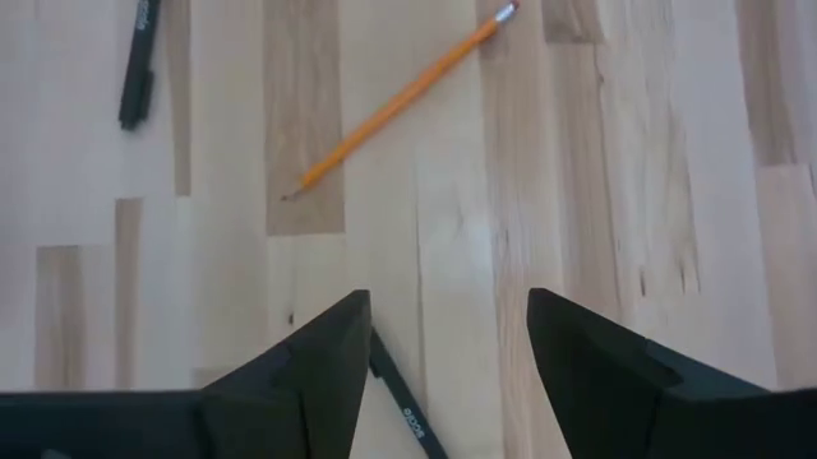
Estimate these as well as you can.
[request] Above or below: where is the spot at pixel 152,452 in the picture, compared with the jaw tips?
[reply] below
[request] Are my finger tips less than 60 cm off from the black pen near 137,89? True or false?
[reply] true
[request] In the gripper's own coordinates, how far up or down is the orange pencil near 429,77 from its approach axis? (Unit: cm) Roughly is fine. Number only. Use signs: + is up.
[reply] 6
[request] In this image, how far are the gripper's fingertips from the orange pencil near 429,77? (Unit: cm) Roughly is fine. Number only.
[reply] 18
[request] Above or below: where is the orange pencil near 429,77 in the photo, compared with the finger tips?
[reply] above
